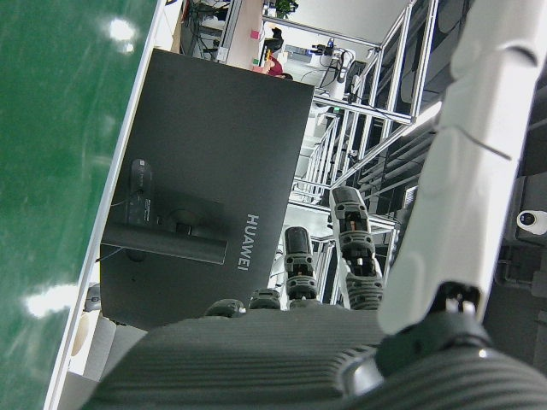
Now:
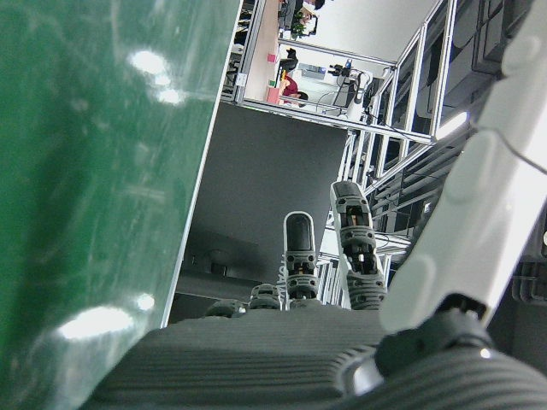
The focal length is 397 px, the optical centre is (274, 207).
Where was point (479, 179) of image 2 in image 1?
moved
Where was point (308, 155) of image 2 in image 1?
[274, 112]
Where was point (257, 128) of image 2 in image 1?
[223, 83]
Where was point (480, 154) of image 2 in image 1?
moved
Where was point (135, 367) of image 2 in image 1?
on the gripper
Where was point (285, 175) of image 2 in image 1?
[250, 132]
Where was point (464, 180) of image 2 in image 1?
moved
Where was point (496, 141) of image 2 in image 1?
moved
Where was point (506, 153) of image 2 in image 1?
moved
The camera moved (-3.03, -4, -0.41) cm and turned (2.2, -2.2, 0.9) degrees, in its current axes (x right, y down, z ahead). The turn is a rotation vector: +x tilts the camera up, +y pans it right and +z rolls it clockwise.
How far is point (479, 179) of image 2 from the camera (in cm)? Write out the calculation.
In image 1: it moved, so can't triangulate
Estimated depth ≈ 7.1 cm
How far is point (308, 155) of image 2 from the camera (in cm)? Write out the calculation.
In image 1: (274, 112)
Lens distortion: small
Without the rotation = (274, 112) rotated by (-2.2, 2.2, -0.9) degrees = (288, 128)
Disparity in y = 128 - 155 = -27 px
Pixels from centre = 128 - 207 = -79 px
Depth = (focal length × move down - pixels from centre × move ahead) / disparity = (397 × (-4) - (-79) × (-0.41)) / (-27) = (-1588 - 32.39) / (-27) = -1620.39 / (-27) = 60.0 cm
